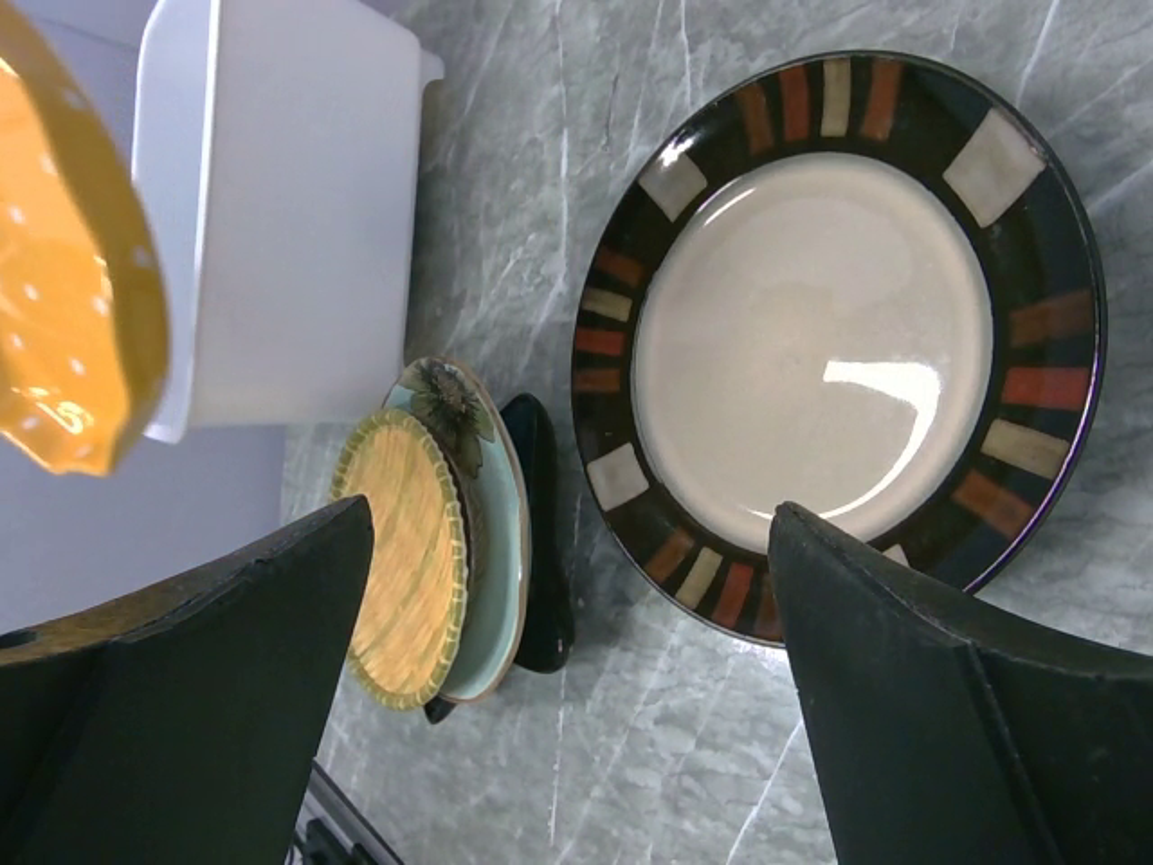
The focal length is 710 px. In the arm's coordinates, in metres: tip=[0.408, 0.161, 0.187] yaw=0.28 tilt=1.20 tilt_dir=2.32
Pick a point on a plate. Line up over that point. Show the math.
Plate: pixel (842, 314)
Spot straight below the gripper: (903, 512)
Gap right in the image ≈ -0.021 m
Gap up in the image ≈ 0.076 m
Image right, in the arm's axes = (cos(yaw), sin(yaw)) = (cos(0.28), sin(0.28)) = (0.961, 0.276)
Image up, in the arm's axes = (-sin(yaw), cos(yaw)) = (-0.276, 0.961)
Move = gap right × image right + gap up × image up = -0.021 × (0.961, 0.276) + 0.076 × (-0.276, 0.961) = (-0.041, 0.067) m
New position = tip + move = (0.408, 0.161) + (-0.041, 0.067) = (0.367, 0.228) m
Length of the move = √((-0.041)² + 0.067²) = 0.079 m
Lined up already (within 0.02 m)? 0.079 ≥ 0.02, so no
